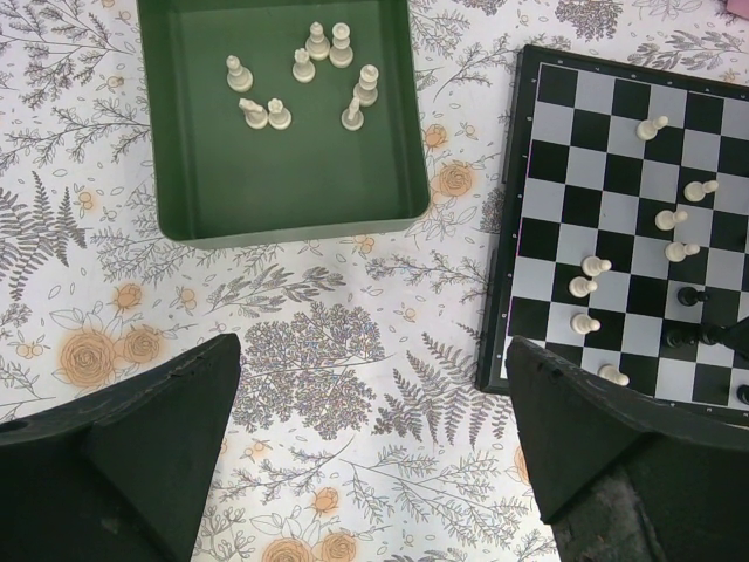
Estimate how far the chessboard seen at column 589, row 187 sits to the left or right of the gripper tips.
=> For the chessboard: 17.2 centimetres right.
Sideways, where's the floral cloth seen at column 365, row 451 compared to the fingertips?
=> Probably 0.7 centimetres left.
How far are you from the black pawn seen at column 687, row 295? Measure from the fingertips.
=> The black pawn seen at column 687, row 295 is 33.0 centimetres away.
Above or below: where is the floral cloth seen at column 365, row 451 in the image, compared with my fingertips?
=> The floral cloth seen at column 365, row 451 appears below the fingertips in the image.
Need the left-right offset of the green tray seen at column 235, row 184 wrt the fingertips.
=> Just about 11.1 centimetres left.
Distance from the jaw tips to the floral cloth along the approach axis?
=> About 5.2 centimetres along the axis.
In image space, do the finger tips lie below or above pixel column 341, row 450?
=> The finger tips appear above pixel column 341, row 450 in the image.
